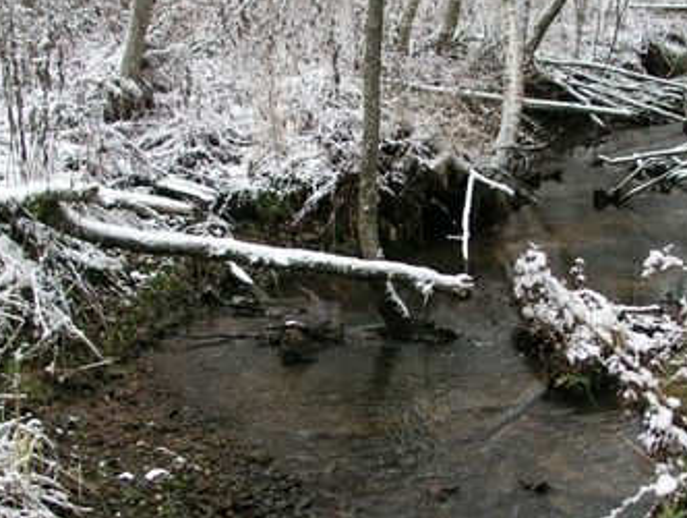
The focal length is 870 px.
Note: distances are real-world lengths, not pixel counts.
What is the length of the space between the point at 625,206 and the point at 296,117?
4.10 metres

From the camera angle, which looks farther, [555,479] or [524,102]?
[524,102]

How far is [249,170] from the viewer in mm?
8925

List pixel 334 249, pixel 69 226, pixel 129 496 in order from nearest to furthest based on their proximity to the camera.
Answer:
pixel 129 496 → pixel 69 226 → pixel 334 249

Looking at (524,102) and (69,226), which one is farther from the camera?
(524,102)

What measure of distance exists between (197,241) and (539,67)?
873 centimetres

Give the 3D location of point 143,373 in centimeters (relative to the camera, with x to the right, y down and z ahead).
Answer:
(-146, 85, 647)

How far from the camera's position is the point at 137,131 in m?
9.25

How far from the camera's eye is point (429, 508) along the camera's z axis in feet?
16.6

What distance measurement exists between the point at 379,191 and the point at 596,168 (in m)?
4.50

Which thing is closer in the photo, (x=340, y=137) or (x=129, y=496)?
(x=129, y=496)

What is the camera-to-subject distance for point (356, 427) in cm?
598

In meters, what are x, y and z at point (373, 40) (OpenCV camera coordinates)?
(0.25, -1.71, 7.15)

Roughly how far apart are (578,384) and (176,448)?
9.65 feet

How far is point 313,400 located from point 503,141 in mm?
5048

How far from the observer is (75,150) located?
25.8 ft

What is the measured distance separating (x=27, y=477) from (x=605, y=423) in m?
3.74

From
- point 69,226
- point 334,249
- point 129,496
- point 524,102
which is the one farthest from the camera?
point 524,102

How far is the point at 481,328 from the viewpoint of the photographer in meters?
7.62

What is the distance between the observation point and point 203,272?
8.07 metres

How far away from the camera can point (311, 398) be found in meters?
6.37

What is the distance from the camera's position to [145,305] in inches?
288

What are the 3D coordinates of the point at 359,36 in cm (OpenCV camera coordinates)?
(20, -252, 1036)
